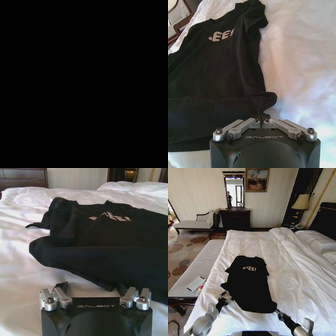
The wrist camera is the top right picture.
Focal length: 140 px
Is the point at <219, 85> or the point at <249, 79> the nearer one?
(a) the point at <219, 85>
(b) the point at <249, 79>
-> (b)
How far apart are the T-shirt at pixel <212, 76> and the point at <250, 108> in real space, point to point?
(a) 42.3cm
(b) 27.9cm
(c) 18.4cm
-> (c)
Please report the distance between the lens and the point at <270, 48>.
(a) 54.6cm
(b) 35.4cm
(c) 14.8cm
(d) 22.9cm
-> (b)
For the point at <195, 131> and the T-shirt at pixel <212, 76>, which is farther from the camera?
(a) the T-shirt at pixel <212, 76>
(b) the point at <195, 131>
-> (a)
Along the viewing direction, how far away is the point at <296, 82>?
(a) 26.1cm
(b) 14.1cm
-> (a)
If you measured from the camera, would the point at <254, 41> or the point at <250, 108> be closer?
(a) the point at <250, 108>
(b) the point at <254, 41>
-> (a)
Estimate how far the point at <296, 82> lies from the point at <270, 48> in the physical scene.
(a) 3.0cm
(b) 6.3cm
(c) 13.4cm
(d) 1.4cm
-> (c)
